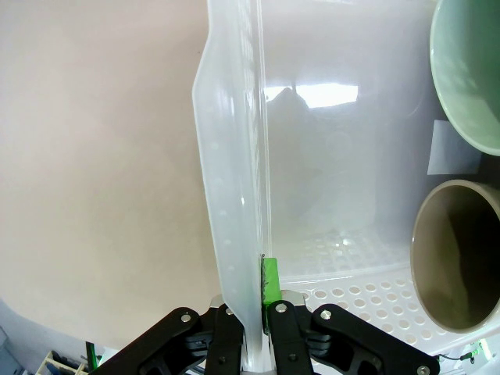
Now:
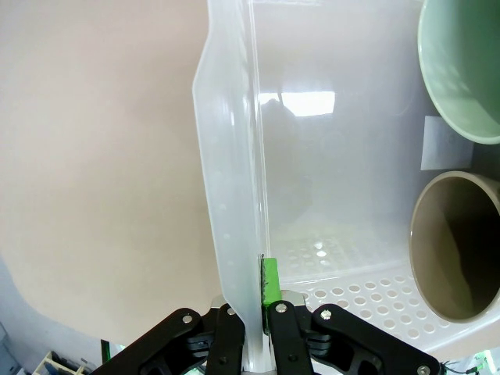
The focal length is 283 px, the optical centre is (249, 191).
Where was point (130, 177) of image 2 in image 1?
[74, 176]
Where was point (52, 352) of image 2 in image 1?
[53, 352]
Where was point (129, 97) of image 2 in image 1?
[65, 93]
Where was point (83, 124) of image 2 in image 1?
[28, 125]
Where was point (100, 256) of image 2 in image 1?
[60, 257]
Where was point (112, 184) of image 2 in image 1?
[60, 184]
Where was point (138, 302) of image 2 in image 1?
[103, 302]
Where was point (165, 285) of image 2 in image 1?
[123, 284]
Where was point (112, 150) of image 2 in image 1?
[55, 149]
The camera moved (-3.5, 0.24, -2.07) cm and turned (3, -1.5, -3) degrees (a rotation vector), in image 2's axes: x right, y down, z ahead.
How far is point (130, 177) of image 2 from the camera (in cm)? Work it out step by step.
In image 1: (74, 176)
Lens distortion: too large to triangulate
Depth by eye ≈ 22.4 cm
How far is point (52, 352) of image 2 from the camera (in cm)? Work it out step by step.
In image 1: (53, 352)
Lens distortion: too large to triangulate
Depth by eye ≈ 214.3 cm
